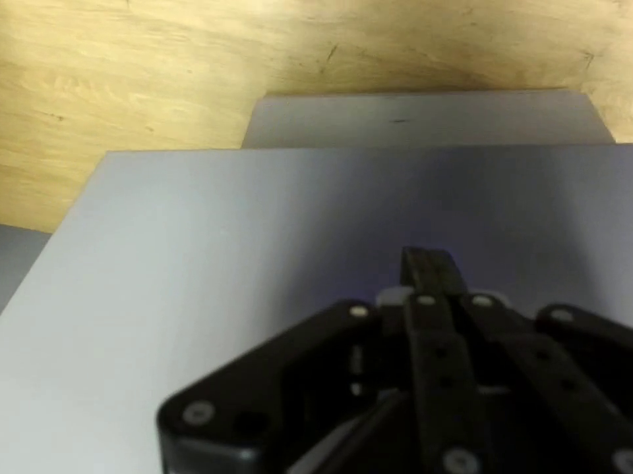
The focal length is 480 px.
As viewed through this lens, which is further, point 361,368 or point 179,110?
point 179,110

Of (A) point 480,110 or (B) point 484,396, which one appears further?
(A) point 480,110

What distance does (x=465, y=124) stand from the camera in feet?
1.71

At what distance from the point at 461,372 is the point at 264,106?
1.699ft

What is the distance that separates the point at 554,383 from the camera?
3.46 inches

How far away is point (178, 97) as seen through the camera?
0.63 metres

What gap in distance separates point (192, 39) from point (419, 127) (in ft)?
0.93

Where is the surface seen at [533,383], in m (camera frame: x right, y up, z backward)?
(0.040, -0.027, -0.088)

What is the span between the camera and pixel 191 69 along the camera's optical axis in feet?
1.97

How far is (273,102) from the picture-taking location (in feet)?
1.88

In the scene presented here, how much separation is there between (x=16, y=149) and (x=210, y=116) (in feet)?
0.99

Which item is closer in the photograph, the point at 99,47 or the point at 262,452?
the point at 262,452

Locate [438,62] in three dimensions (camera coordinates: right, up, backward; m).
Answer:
(0.144, 0.207, -0.570)

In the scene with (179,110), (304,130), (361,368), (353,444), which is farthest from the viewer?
(179,110)

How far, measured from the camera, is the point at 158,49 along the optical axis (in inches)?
23.05

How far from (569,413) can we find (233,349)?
12.3cm

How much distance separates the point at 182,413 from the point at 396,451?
3.8 cm

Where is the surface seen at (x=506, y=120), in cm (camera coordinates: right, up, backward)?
(20.8, 12.8, -52.3)

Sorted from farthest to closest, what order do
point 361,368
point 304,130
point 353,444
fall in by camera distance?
point 304,130, point 361,368, point 353,444

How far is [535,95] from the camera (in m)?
0.56

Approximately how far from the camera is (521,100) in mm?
551

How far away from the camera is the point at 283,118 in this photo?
549 millimetres
